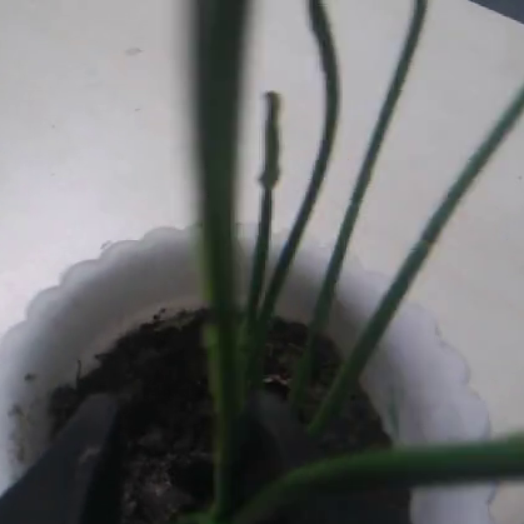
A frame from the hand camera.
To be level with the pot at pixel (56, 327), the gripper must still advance 2.2in.
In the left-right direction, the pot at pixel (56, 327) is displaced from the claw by 1.4in to the left.
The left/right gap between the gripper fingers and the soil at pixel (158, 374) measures 0.3in to the left.
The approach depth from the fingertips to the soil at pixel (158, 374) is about 2.3in.
